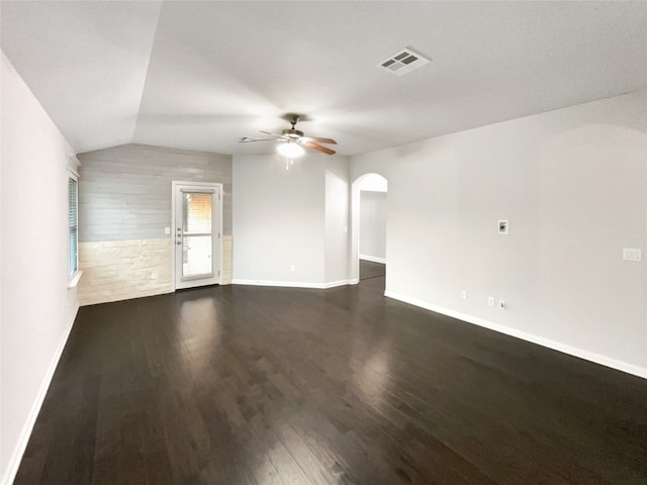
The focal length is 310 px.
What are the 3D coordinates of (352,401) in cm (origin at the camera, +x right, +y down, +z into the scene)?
(23, 128, 249)

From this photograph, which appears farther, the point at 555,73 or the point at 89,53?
the point at 555,73

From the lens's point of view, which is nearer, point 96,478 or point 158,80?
point 96,478

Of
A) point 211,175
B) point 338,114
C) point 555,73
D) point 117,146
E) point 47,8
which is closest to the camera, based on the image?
point 47,8

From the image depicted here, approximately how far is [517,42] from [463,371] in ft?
9.04

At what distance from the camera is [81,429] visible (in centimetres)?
214

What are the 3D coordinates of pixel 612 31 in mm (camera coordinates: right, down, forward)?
(1831, -1337, 1965)

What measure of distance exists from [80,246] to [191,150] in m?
2.41

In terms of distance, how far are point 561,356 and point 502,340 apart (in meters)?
0.58

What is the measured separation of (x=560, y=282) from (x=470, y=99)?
7.34ft

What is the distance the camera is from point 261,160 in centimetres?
620

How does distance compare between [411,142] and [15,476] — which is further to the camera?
[411,142]

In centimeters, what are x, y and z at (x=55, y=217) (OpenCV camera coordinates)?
(-272, -25, 314)

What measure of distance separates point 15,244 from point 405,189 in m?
4.74

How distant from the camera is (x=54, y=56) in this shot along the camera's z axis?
190 cm

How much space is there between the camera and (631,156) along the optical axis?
9.68 ft

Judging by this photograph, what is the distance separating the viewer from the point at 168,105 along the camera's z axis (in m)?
3.31

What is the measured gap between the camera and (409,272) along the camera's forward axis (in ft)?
17.2

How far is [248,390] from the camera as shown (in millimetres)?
2631

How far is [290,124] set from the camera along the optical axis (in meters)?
3.96

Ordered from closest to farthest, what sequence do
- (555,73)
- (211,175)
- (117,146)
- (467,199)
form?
(555,73), (467,199), (117,146), (211,175)

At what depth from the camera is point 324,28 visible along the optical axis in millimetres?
1932

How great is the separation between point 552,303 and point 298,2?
386cm
